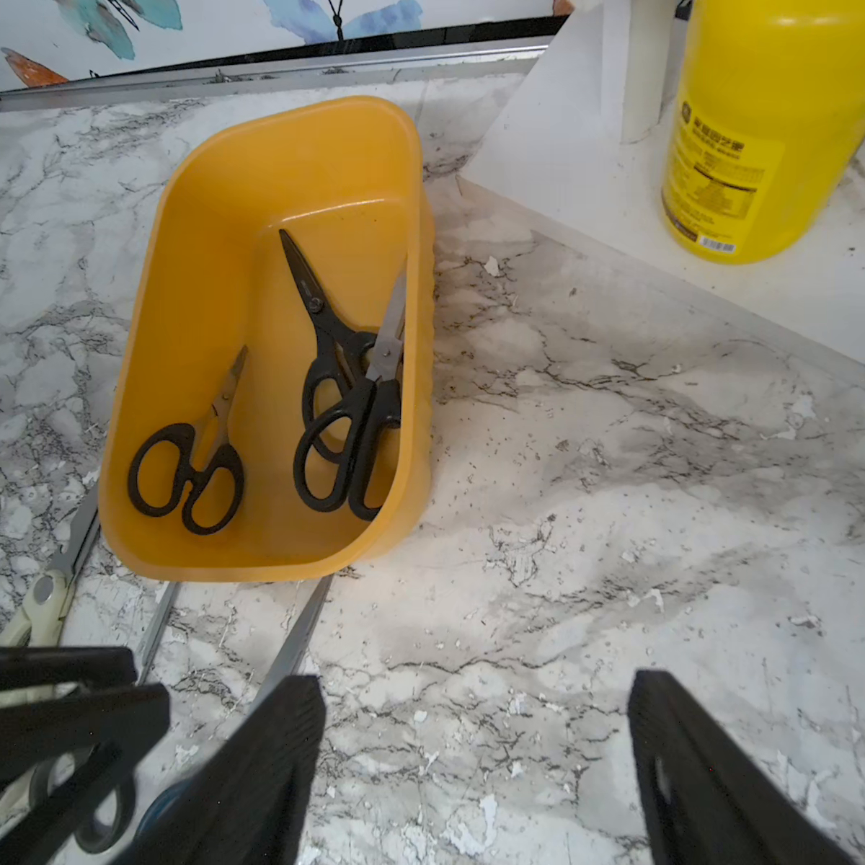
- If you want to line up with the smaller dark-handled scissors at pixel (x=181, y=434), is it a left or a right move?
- left
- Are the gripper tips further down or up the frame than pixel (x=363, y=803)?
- up
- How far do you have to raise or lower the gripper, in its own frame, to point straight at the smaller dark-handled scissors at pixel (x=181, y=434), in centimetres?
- down 3.3 centimetres
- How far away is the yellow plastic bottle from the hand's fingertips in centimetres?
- 19.7 centimetres
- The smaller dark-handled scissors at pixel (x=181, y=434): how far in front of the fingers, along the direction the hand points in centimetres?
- 17.2 centimetres
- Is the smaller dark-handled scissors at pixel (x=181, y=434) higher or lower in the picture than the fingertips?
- higher
